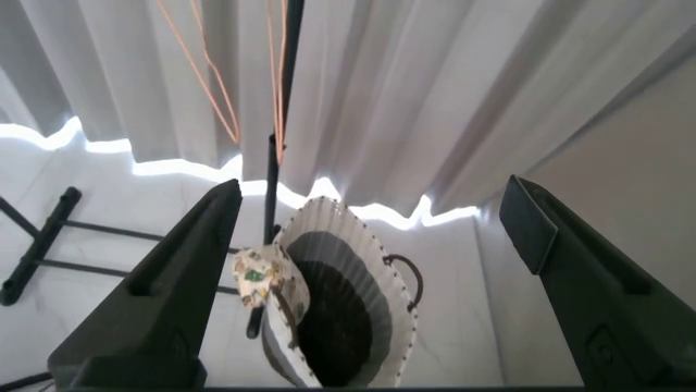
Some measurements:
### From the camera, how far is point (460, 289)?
about 4.5 ft

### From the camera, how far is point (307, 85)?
about 3.4 ft

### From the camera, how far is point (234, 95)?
about 3.6 ft

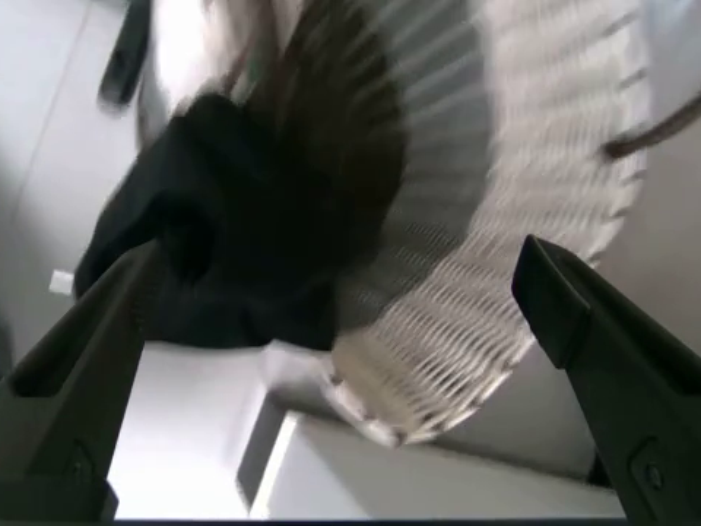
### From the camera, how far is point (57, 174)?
about 1.9 ft

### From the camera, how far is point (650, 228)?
about 2.9 ft

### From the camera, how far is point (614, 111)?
about 1.2 ft

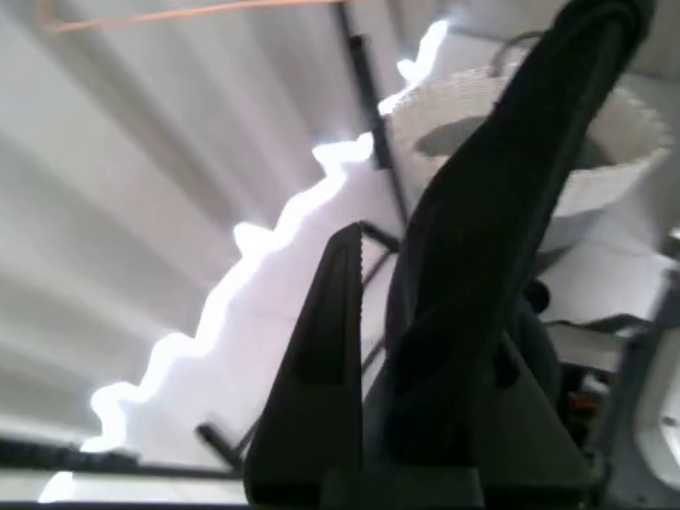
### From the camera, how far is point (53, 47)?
about 2.5 ft

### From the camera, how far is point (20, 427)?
about 3.5 ft

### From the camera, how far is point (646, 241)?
about 3.8 ft

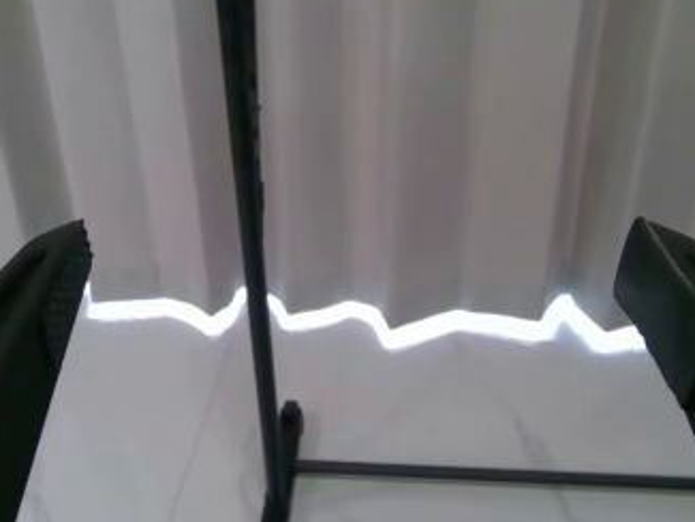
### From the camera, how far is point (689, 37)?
about 3.4 ft

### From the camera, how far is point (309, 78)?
about 3.7 ft

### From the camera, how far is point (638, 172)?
about 3.7 ft

